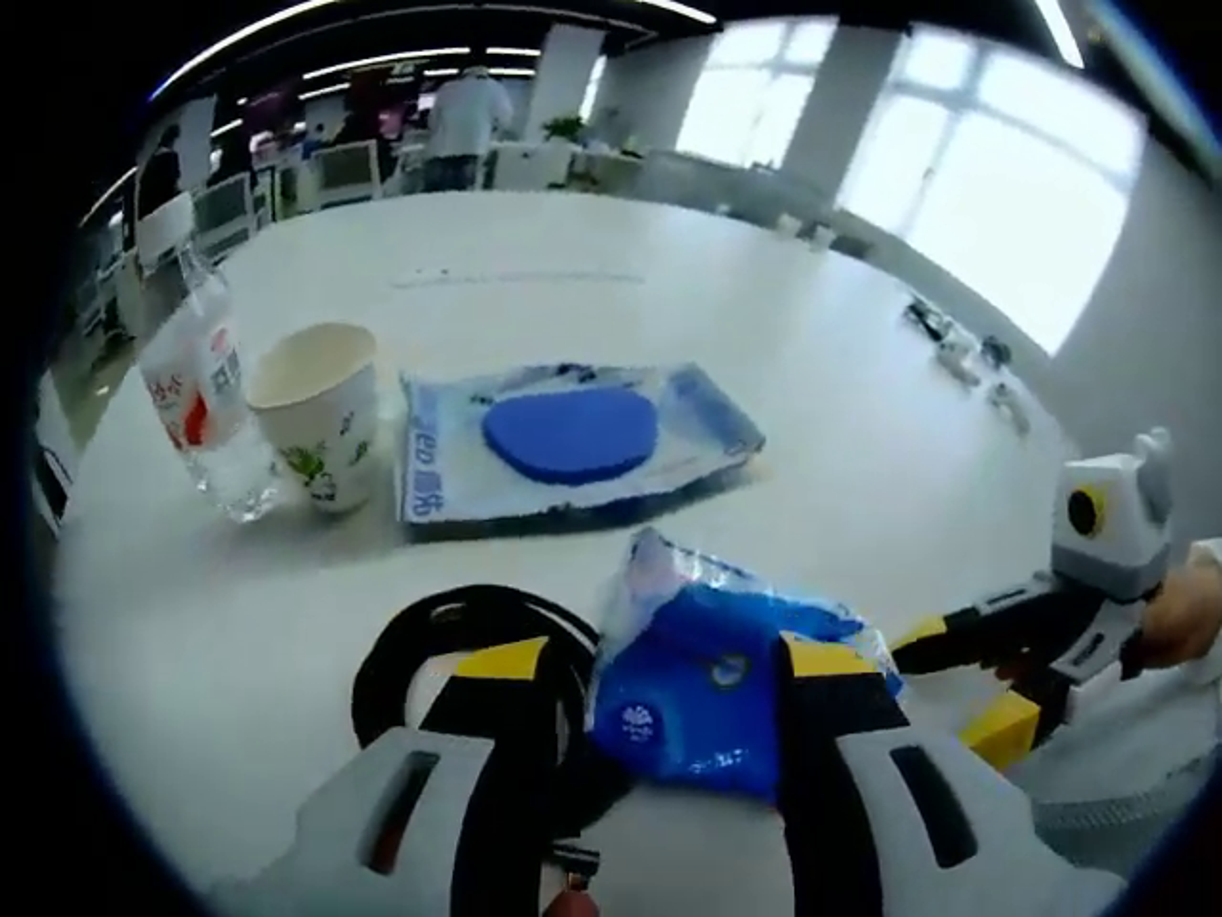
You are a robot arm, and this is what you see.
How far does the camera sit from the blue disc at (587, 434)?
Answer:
23.6 cm
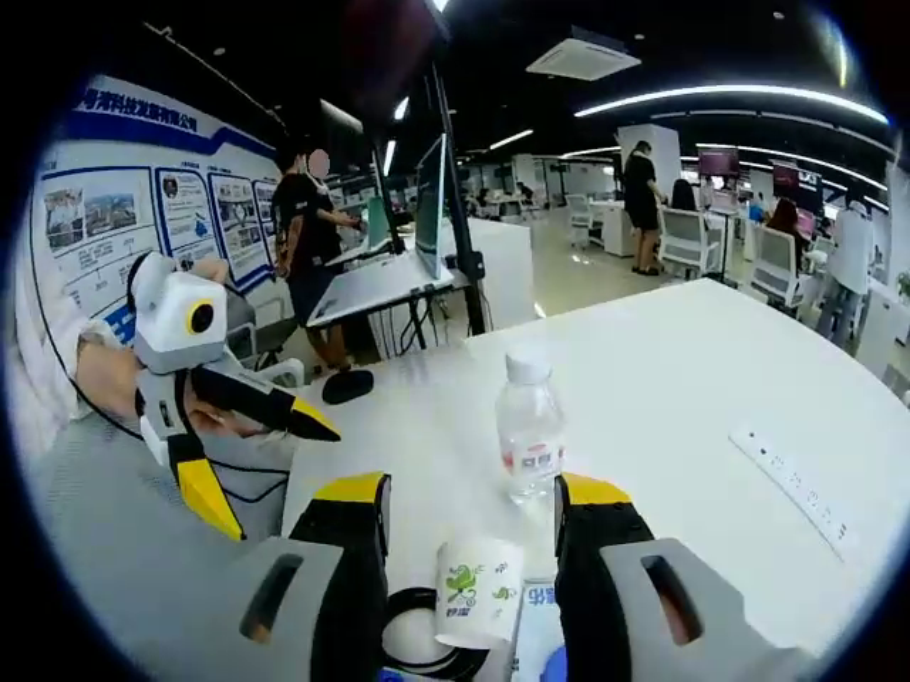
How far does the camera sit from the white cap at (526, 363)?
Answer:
20.0 cm
